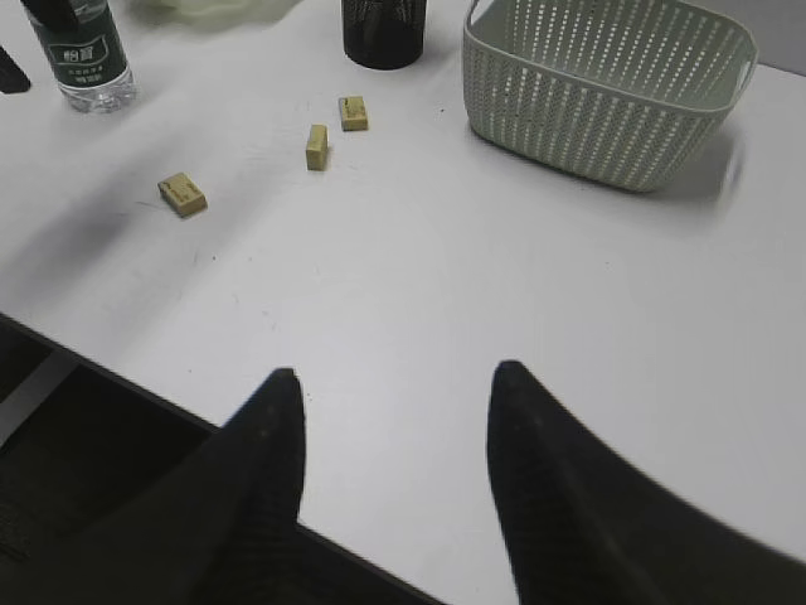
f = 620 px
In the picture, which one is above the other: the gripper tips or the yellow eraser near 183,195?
The yellow eraser near 183,195.
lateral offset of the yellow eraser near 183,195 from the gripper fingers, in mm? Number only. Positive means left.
+151
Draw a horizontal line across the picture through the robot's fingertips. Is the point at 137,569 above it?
No.
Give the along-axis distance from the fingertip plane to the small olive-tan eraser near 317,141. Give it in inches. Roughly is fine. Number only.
15
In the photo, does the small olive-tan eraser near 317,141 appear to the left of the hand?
Yes.
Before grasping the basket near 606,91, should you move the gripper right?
Yes.
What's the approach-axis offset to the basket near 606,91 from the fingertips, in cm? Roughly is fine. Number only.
33
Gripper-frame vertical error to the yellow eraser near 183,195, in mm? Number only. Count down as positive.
+59
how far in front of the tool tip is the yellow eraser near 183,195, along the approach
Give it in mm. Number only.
340
